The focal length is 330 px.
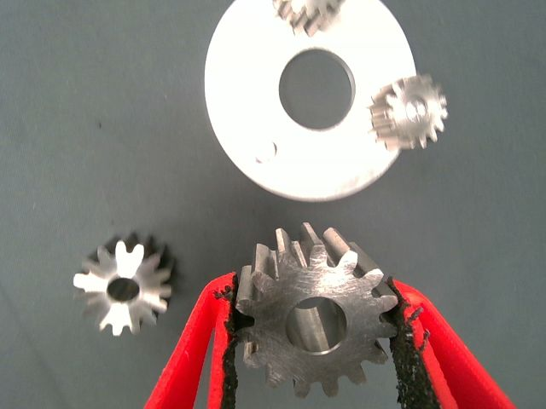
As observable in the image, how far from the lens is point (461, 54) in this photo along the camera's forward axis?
236 millimetres

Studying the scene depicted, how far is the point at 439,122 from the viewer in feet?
0.657

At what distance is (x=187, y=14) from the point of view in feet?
0.635

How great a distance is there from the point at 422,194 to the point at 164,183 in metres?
0.181

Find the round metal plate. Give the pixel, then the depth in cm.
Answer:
(256, 102), 20.2 cm

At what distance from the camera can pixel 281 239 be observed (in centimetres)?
9.6

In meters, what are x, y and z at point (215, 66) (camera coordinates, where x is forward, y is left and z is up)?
(0.194, 0.037, 0.084)

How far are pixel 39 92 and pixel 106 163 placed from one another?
5.0 cm

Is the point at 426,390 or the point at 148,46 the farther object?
the point at 148,46

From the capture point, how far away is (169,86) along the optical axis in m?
0.197

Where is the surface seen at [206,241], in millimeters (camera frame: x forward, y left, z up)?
(215, 47, -21)

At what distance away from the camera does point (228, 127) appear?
201 millimetres

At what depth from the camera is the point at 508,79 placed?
0.248 metres

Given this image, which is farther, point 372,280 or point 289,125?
point 289,125

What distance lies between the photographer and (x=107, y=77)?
189 mm

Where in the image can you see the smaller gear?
(313, 319)

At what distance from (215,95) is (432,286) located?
214 millimetres

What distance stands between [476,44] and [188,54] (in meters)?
0.202

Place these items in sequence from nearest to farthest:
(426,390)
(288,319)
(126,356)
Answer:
(426,390), (288,319), (126,356)
